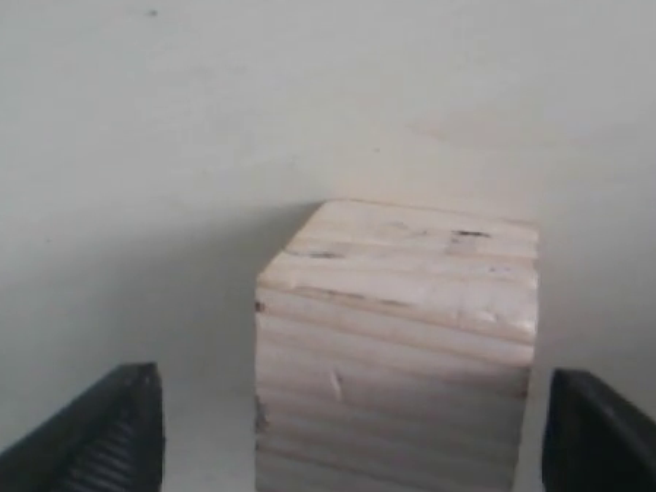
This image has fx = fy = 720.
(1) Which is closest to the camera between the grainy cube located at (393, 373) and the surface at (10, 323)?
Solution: grainy cube located at (393, 373)
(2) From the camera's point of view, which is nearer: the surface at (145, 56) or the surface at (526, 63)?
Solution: surface at (526, 63)
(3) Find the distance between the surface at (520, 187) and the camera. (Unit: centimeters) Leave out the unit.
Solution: 16.2
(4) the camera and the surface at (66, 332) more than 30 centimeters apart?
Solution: No
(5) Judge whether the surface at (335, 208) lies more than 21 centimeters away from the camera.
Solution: No
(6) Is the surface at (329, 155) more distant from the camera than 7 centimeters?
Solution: Yes
